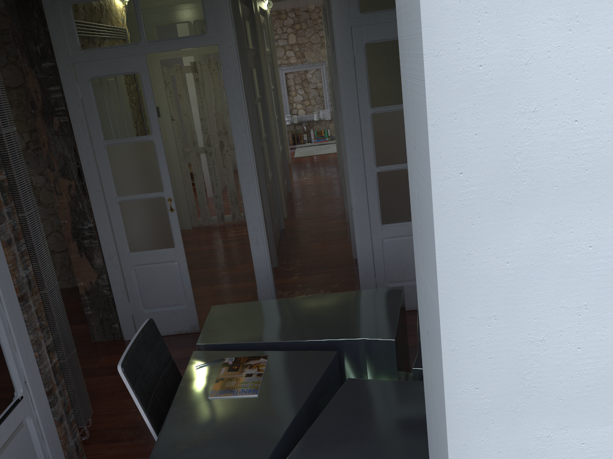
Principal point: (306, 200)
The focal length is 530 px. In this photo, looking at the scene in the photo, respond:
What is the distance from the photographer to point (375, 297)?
304 cm

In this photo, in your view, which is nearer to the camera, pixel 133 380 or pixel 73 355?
pixel 133 380

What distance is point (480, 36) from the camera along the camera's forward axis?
875mm

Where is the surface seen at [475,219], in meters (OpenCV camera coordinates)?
(0.31, 0.04, 0.96)

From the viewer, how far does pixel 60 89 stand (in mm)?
3781

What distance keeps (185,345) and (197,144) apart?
3257mm

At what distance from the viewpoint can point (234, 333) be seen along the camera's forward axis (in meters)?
2.84

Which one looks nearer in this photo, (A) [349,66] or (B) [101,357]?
(A) [349,66]

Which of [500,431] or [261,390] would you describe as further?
[261,390]

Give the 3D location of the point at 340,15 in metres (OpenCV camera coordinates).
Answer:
(0.23, -1.25, 3.58)

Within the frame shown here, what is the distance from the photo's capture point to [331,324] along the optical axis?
280 cm

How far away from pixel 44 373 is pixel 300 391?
4.19 feet

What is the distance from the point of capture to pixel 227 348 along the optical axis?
2759 mm

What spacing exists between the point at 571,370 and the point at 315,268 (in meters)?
4.23

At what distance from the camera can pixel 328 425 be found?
80.8 inches

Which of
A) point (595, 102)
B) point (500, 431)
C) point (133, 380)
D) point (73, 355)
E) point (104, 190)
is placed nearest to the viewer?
point (595, 102)

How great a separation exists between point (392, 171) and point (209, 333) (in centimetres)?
180

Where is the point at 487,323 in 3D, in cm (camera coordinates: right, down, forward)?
(35, 24, 102)

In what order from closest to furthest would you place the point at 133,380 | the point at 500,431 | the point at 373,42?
the point at 500,431, the point at 133,380, the point at 373,42

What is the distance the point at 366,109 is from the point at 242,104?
884mm

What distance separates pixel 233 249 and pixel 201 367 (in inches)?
138

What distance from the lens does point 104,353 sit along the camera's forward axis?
4132 millimetres

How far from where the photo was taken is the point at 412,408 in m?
2.09
